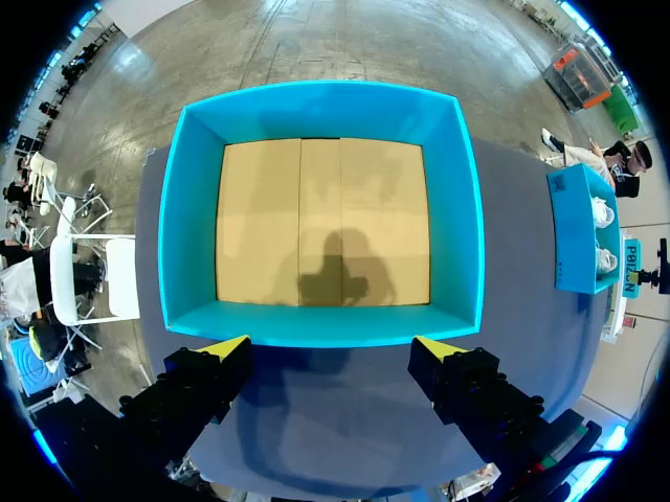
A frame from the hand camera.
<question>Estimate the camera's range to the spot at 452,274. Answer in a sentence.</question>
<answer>The image puts the spot at 452,274 at a depth of 26.5 centimeters.</answer>
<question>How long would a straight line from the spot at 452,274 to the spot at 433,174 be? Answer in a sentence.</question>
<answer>The actual distance between the spot at 452,274 and the spot at 433,174 is close to 15.9 centimeters.</answer>
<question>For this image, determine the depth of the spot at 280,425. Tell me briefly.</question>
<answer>The depth of the spot at 280,425 is 34.2 centimeters.</answer>
